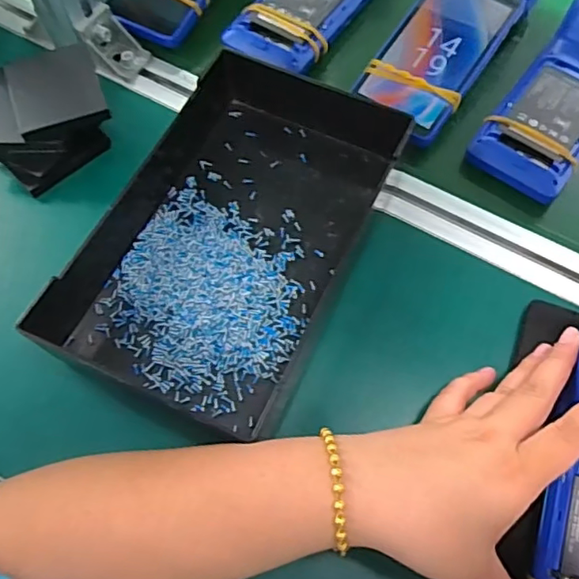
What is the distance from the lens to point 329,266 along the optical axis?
40.3cm

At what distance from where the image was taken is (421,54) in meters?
0.467

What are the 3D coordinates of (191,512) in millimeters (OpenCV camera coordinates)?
(-46, 109, 270)

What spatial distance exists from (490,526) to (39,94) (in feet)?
1.424

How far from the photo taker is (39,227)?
44.6 cm

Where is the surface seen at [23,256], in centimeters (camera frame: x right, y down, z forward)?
(-20.0, -2.4, 43.6)

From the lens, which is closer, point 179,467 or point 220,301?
point 179,467

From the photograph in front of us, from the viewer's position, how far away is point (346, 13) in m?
0.511

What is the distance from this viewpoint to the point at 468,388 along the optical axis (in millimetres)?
348

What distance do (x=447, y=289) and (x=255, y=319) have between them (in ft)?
0.457

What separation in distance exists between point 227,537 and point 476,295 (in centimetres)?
23.9

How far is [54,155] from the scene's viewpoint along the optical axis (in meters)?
0.440

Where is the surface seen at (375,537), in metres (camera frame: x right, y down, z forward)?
(0.043, 0.121, 0.265)

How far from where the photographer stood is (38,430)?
408 millimetres

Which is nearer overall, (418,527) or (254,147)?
(418,527)

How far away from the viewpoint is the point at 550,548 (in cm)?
29.9

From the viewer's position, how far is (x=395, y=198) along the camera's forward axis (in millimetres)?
439

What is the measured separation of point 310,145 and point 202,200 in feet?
0.323

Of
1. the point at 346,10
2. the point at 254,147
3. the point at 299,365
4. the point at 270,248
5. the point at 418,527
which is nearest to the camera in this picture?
the point at 418,527

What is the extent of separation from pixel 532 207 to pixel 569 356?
161mm

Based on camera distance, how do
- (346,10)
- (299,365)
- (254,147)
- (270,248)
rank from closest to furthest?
(299,365), (270,248), (254,147), (346,10)

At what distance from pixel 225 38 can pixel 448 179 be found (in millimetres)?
230

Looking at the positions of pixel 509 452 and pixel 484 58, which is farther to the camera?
pixel 484 58
